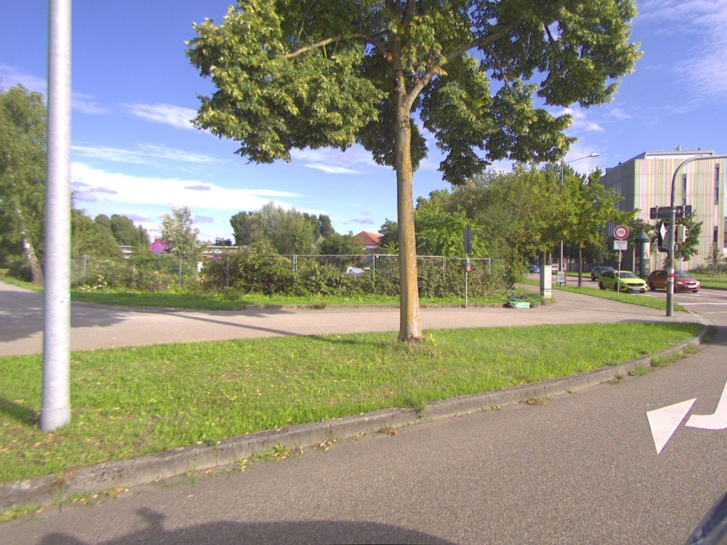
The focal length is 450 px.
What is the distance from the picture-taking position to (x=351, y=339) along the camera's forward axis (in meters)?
8.56

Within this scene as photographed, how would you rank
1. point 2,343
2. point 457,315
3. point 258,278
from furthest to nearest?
point 258,278 > point 457,315 > point 2,343

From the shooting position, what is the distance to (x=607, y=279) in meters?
31.9

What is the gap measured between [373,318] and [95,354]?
21.2ft

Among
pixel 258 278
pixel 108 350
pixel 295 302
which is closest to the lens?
pixel 108 350

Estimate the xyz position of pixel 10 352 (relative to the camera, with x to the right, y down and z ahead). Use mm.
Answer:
(-5345, 1166, 7040)

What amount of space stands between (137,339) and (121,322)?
2190 millimetres

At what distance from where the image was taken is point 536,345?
8.49 metres

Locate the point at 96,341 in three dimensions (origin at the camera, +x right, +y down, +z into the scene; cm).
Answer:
(-460, 115, 797)

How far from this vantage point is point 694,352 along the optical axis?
8497mm

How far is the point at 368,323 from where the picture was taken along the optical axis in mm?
10869

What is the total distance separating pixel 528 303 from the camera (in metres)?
16.4

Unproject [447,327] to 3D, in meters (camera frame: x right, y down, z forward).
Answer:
(2.00, 1.24, 10.58)

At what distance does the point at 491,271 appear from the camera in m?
22.4

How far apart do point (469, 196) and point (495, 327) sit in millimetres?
19708

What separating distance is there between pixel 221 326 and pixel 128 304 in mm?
5693

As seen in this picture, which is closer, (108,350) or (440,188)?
(108,350)

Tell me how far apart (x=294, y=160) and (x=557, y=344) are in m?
5.64

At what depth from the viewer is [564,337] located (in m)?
9.49

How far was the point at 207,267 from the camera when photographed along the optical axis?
71.0ft

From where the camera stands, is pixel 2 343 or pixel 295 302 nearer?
pixel 2 343

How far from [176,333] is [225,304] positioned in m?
4.38

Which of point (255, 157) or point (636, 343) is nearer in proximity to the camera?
point (255, 157)
